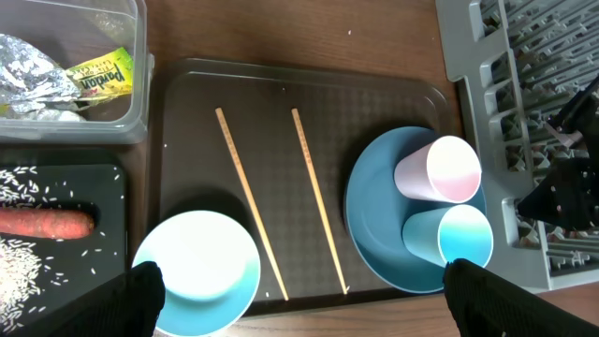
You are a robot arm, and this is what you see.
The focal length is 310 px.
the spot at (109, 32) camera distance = 0.324 m
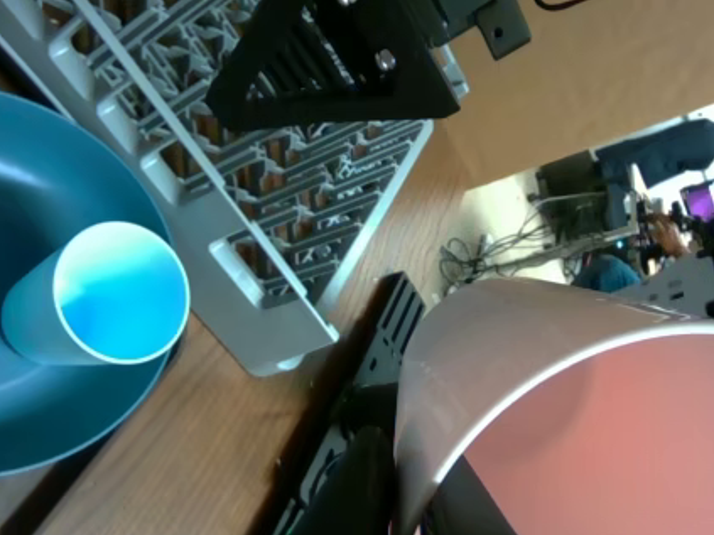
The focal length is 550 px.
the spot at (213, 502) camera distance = 0.410 m
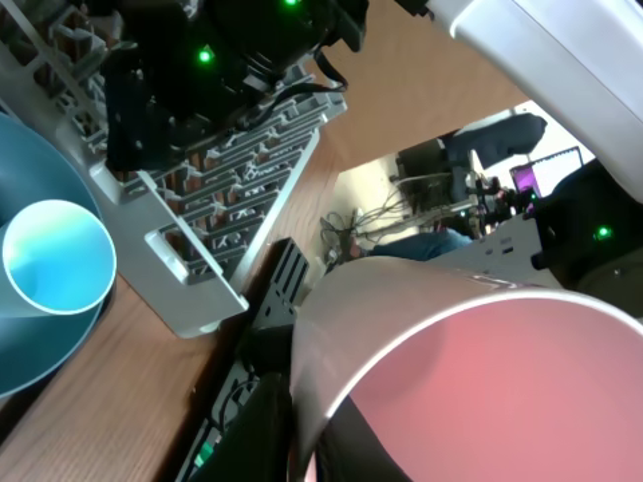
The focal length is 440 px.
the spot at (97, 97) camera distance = 0.313 m
